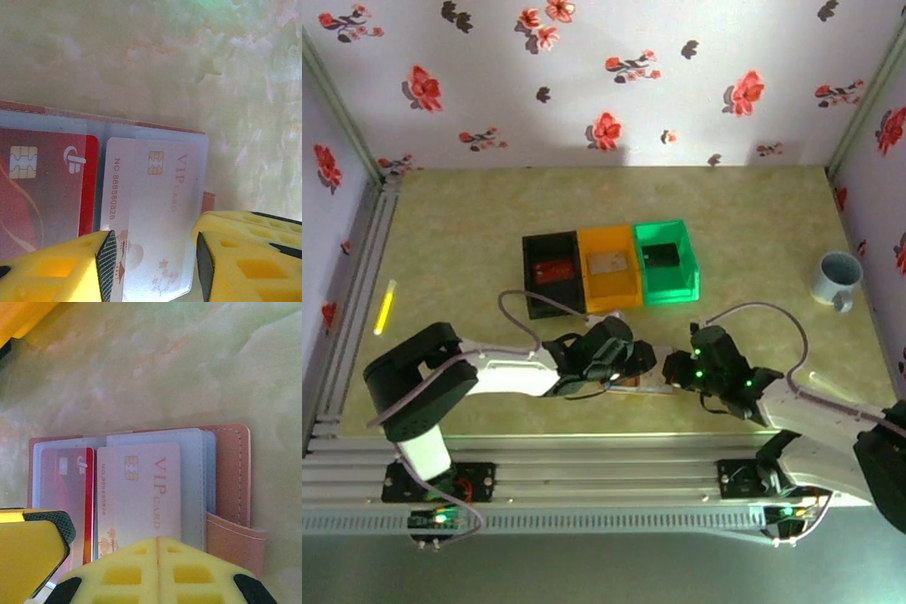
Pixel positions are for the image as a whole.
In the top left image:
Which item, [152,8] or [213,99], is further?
[213,99]

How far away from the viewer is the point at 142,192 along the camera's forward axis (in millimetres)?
117

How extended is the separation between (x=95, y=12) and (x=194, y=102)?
78mm

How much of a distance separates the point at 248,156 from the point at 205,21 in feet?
0.383

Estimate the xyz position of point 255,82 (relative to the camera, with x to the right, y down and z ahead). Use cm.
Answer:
(9.0, -5.8, 21.0)

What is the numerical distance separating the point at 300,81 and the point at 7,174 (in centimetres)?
31.3

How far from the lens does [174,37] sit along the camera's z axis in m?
0.140

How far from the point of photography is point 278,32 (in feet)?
0.757

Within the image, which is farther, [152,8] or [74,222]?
[152,8]

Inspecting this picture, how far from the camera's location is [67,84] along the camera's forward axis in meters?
0.101

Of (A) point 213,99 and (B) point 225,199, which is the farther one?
(B) point 225,199

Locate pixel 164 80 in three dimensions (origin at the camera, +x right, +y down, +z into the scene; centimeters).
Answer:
(0.8, -3.9, 13.8)

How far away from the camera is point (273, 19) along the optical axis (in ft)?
0.725

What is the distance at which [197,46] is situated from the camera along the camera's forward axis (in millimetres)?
154

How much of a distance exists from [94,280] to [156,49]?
4.39 inches

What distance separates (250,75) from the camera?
0.665 feet

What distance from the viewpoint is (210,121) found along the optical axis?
17.1 cm
